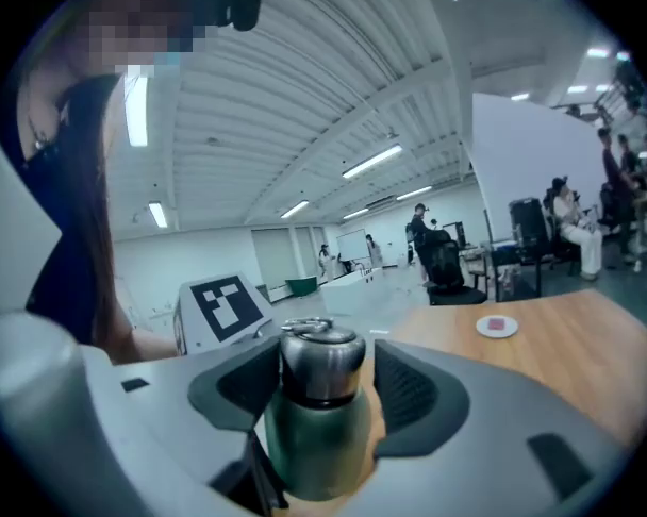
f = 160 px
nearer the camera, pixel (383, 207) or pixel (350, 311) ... Pixel (350, 311)
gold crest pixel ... Gold crest not found
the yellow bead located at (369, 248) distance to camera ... Not found
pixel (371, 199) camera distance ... 4.93 m
